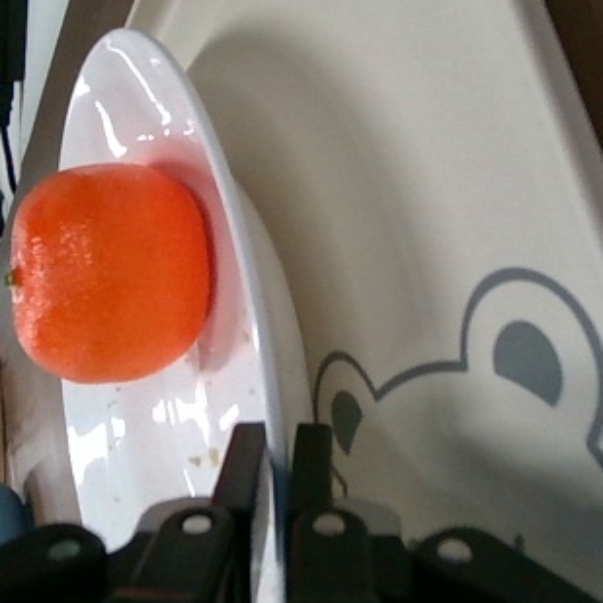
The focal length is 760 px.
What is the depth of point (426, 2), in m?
0.151
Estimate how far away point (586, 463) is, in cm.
12.1
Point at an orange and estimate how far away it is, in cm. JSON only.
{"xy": [108, 280], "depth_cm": 21.3}
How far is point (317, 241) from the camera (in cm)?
19.5
